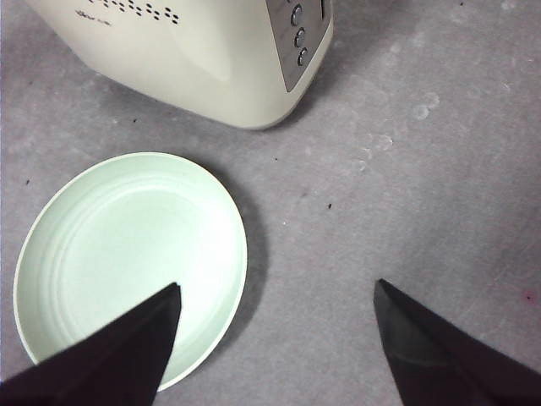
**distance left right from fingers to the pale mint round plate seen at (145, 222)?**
left by 11.7 cm

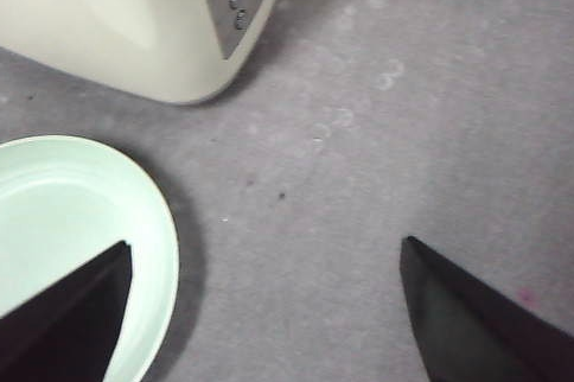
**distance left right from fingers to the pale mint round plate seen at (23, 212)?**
left by 16.7 cm

